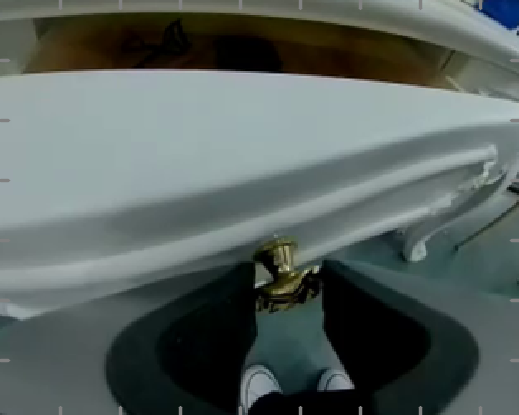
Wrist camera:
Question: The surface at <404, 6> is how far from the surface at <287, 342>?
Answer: They're about 0.741 meters apart.

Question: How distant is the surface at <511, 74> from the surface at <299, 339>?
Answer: roughly 0.725 meters

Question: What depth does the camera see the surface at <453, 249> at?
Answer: Somewhere near 0.889 meters.

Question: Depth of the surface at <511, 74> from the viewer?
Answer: I'd say 0.168 meters.

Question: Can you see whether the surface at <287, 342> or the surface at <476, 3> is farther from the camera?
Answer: The surface at <287, 342> is the more distant one.

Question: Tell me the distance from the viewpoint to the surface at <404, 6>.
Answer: It's about 0.093 meters away.

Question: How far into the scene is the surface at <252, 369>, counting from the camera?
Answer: I'd say 0.613 meters.

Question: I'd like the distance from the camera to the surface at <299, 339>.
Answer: Depth: 0.675 meters.

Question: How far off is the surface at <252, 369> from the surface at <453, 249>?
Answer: Around 0.869 meters.

